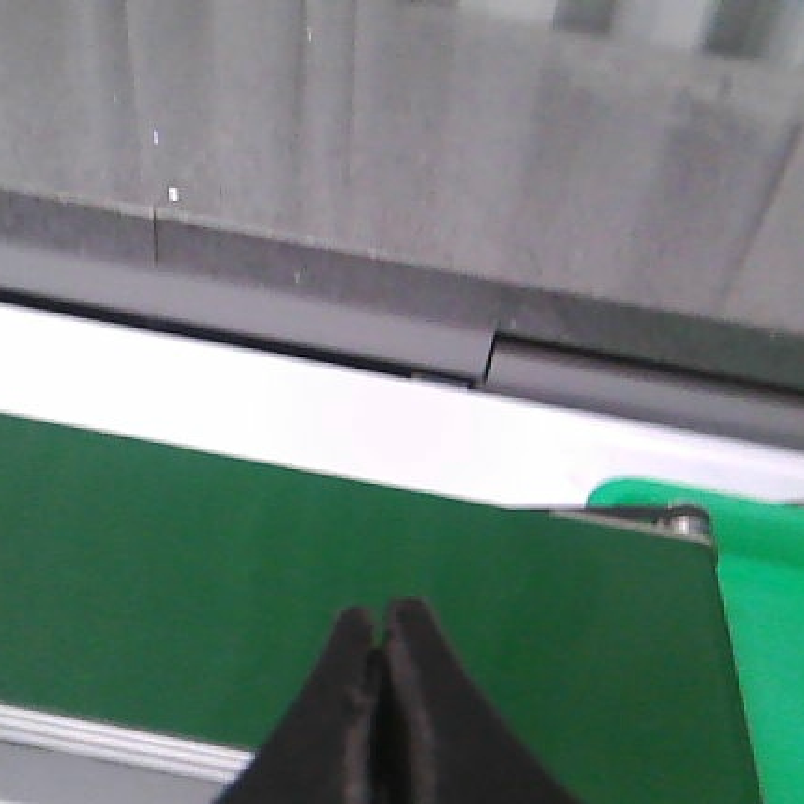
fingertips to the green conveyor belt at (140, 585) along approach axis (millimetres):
225
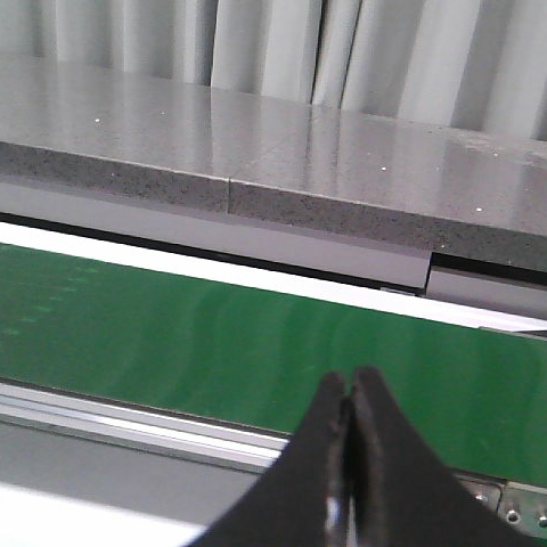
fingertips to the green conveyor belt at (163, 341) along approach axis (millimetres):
209
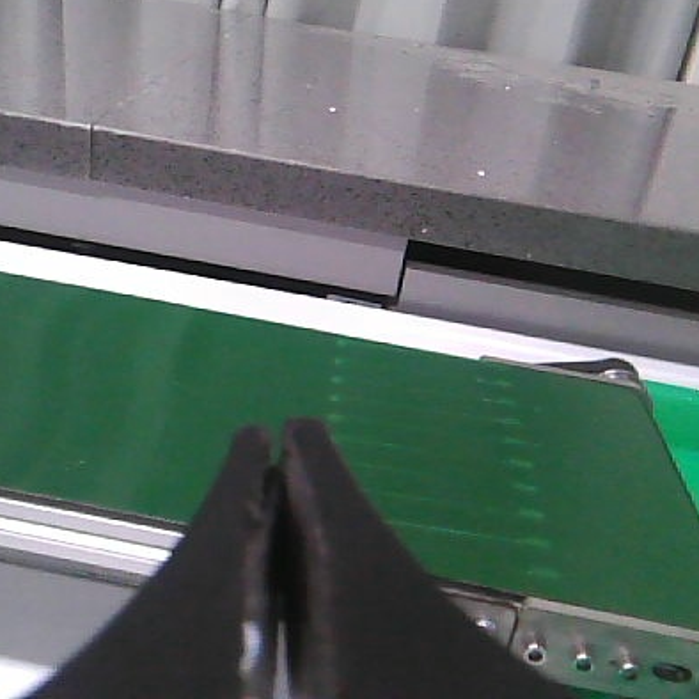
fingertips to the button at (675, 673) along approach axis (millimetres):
113
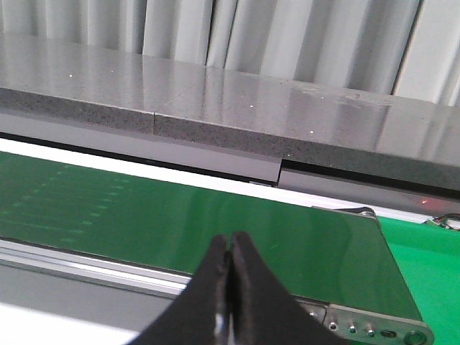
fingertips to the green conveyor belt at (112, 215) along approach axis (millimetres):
209
